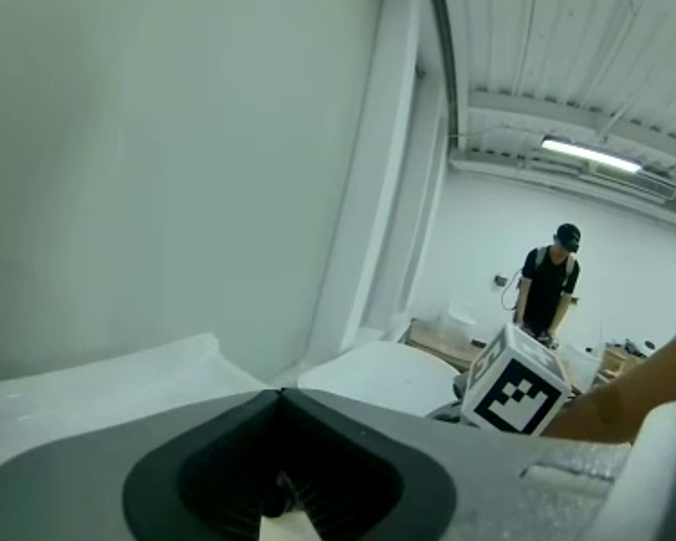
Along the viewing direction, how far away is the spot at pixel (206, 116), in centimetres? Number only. 47.1
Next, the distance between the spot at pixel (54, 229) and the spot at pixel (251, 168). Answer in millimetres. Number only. 474
